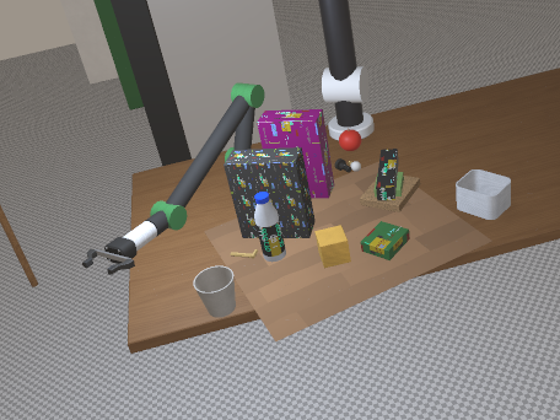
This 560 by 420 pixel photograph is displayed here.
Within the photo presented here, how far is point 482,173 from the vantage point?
1.481 m

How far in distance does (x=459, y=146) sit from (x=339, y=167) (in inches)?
12.91

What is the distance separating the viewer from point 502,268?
7.252 feet

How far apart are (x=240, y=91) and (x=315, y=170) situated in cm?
27.8

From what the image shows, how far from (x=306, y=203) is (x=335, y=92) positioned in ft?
1.488

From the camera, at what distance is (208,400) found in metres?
1.962

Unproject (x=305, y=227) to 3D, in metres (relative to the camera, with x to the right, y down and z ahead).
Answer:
(0.058, 0.041, 1.471)

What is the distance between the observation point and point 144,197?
178.3 centimetres

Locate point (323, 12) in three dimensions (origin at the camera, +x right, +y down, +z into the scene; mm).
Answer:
(115, -519, 1661)

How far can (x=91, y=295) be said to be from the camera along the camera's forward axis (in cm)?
249.7

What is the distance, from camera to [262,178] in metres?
1.419

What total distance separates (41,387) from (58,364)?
101mm

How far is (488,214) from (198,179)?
675 millimetres

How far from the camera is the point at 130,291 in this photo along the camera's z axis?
56.74 inches

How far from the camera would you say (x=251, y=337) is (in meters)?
2.154

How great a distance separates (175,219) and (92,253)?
0.688 feet

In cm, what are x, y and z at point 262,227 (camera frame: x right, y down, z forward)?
(-3.9, 3.8, 138.8)

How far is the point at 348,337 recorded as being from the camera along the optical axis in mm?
2075
